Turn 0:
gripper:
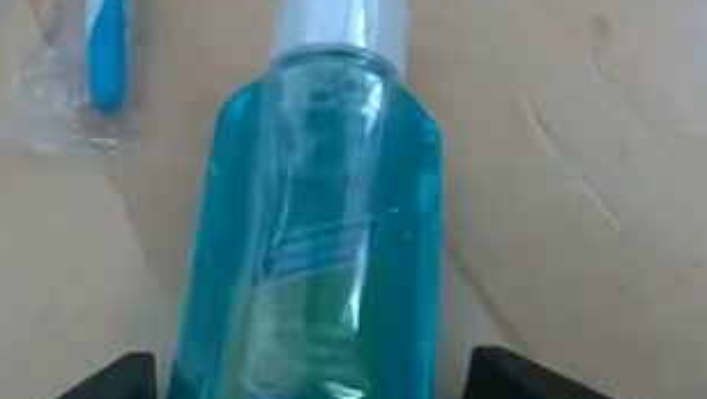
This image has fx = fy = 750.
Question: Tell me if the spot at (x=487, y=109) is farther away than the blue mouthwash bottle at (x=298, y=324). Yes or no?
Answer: yes

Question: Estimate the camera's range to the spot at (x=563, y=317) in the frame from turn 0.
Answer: 121 mm

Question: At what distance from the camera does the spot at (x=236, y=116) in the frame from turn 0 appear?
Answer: 115 mm

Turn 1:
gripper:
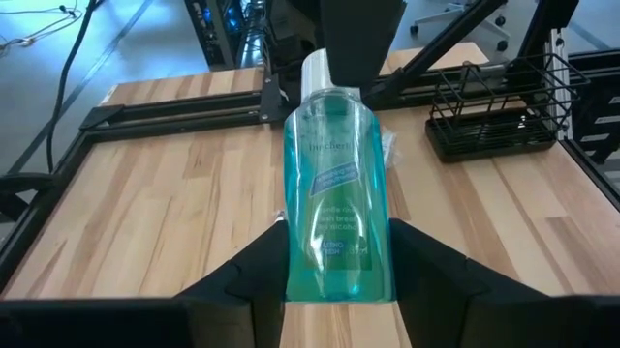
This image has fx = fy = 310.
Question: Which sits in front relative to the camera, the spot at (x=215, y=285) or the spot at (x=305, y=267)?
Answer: the spot at (x=215, y=285)

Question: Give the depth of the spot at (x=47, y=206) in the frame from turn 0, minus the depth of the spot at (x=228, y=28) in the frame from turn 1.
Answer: -1601 mm

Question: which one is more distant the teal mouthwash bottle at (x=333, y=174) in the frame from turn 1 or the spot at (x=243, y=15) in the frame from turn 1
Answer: the spot at (x=243, y=15) in the frame from turn 1

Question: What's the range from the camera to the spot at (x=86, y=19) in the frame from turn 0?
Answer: 137 mm

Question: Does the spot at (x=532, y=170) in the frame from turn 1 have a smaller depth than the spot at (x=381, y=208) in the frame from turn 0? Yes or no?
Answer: no

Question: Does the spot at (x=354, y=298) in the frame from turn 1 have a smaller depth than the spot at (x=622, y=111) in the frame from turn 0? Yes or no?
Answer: yes

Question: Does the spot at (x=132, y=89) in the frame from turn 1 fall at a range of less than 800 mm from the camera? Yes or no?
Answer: yes

